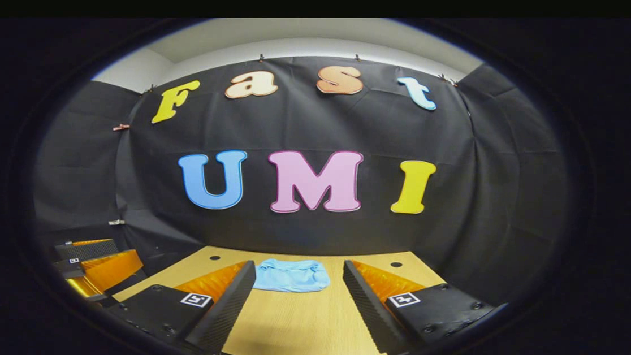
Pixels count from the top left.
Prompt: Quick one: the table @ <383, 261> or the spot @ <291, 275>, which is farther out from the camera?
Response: The table.

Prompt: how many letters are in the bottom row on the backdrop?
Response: Three letters

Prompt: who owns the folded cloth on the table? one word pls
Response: Unknown

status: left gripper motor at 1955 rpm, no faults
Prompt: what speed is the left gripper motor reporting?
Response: It's reporting 1955 rpm.

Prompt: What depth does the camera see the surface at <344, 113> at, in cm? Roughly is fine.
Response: 64 cm.

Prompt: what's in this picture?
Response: A fisheye view of a gripper over a wooden table with a light-blue cloth on it, in front of a black backdrop with colorful letters spelling "Fast UMI".

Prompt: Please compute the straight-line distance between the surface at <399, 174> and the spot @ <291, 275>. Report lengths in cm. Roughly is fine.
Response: 67 cm.

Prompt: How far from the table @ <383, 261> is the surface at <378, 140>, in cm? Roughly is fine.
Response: 66 cm.

